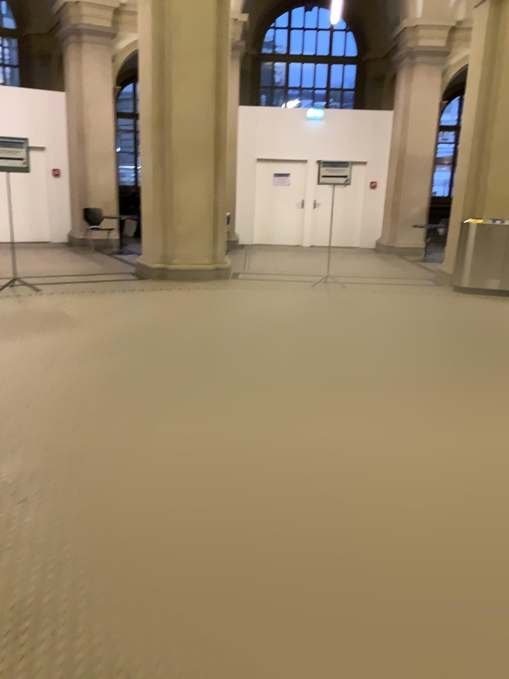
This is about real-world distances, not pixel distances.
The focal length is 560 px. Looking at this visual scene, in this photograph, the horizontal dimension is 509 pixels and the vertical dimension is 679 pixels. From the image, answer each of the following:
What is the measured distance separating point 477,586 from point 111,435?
197 cm

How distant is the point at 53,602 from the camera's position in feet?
6.17

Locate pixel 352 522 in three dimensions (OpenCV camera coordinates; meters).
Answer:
(0.42, 0.81, 2.41)

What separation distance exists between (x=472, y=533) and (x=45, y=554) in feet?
5.62

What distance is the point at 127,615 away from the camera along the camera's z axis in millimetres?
1837

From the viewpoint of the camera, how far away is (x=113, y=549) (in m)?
2.17

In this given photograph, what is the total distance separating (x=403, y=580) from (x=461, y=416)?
1.75 m

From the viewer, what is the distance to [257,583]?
6.59ft

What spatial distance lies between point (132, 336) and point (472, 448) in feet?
9.81

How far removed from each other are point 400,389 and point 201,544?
7.26ft

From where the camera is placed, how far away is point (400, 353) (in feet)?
16.0

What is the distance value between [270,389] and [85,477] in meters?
1.56

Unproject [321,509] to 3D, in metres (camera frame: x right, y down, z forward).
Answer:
(0.30, 0.78, 2.50)

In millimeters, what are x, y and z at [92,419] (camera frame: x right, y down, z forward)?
(-946, 512, 3322)

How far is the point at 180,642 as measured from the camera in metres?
1.74

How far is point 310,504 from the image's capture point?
2.54 meters

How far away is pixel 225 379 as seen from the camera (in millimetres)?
4074

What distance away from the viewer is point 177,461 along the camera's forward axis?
9.43 ft
